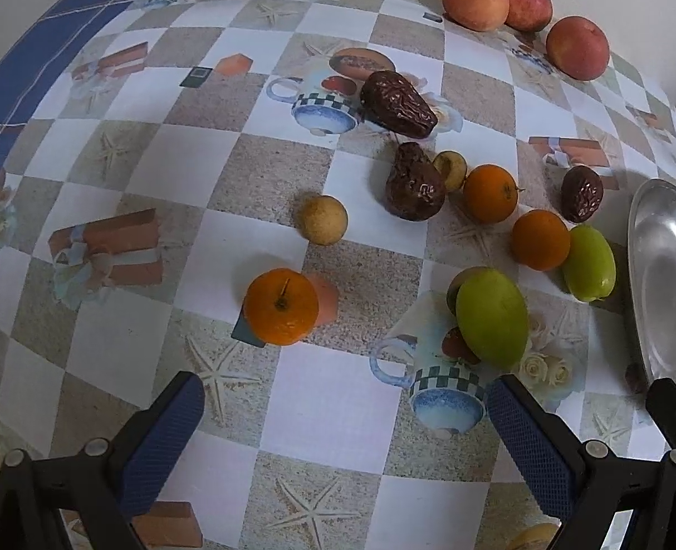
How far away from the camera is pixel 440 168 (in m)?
0.20

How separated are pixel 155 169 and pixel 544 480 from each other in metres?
0.26

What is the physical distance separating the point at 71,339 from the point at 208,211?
12.2 centimetres

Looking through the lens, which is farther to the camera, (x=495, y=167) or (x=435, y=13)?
(x=435, y=13)

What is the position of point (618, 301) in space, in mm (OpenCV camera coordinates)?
(217, 21, 199)

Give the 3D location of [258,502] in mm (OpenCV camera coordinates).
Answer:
(-43, 120, 149)

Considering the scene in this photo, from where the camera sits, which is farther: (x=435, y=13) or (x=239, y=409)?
(x=435, y=13)

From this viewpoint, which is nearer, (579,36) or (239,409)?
(239,409)

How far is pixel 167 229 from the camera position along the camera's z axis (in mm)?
189

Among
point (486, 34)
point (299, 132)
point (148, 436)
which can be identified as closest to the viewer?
point (148, 436)

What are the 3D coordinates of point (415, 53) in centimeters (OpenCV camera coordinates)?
(6.6, -19.0, 24.5)

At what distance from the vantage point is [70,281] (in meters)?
0.17

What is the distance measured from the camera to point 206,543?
0.452 ft

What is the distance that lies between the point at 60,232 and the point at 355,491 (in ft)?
0.83

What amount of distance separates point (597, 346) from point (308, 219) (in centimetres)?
21.4

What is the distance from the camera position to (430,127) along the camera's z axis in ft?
0.69

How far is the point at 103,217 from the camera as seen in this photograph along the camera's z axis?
0.617ft

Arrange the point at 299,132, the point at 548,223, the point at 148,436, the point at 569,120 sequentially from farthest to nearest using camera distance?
the point at 569,120 → the point at 299,132 → the point at 548,223 → the point at 148,436

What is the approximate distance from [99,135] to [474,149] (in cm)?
29.0

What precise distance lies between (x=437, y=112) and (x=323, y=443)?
0.772 ft

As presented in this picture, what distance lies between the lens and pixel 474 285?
164mm

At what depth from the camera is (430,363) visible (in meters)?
0.18

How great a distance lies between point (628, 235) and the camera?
179mm
